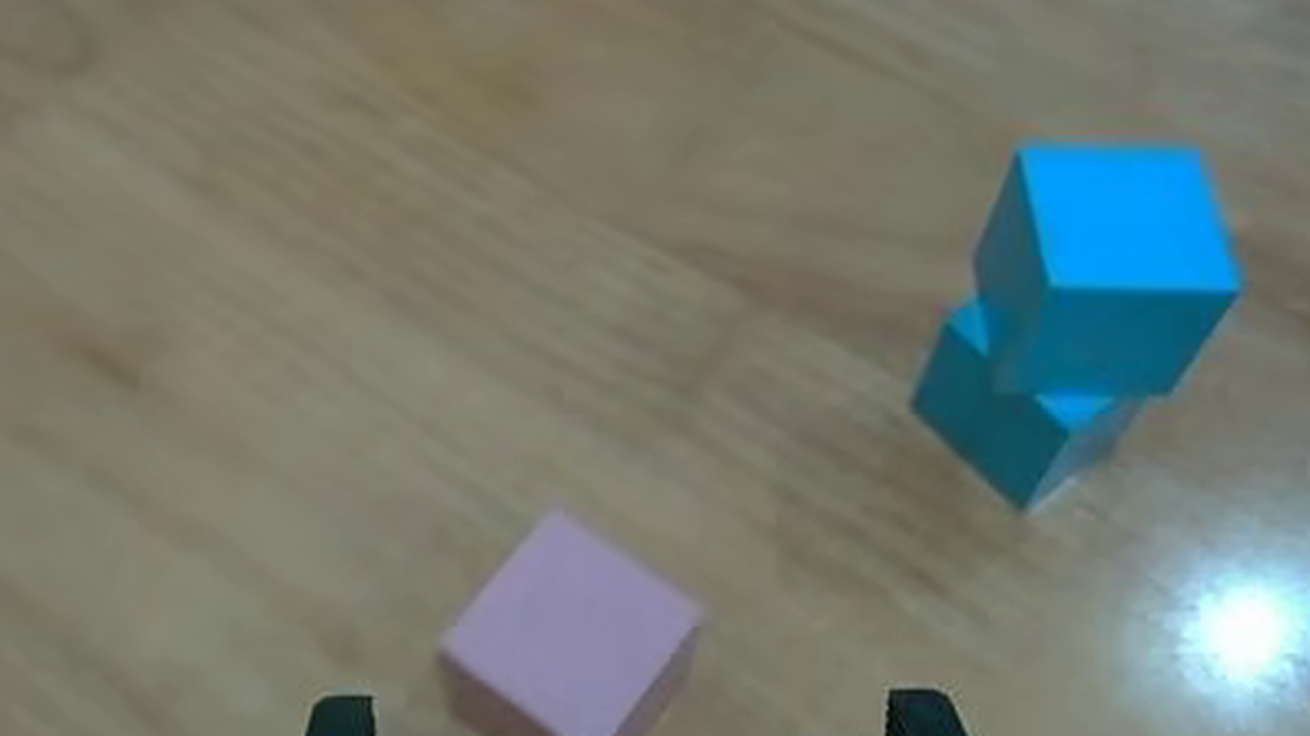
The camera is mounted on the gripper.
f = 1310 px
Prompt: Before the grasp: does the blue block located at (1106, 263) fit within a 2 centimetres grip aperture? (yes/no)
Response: No

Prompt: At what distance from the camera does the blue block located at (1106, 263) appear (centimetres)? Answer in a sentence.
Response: The camera is separated from the blue block located at (1106, 263) by 20.2 centimetres.

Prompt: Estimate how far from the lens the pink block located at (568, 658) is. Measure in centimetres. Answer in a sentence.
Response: Looking through the camera, the pink block located at (568, 658) is about 19.8 centimetres away.

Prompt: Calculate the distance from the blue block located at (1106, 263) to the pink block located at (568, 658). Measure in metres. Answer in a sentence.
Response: Measured in 3D, the distance from the blue block located at (1106, 263) to the pink block located at (568, 658) is 0.103 metres.

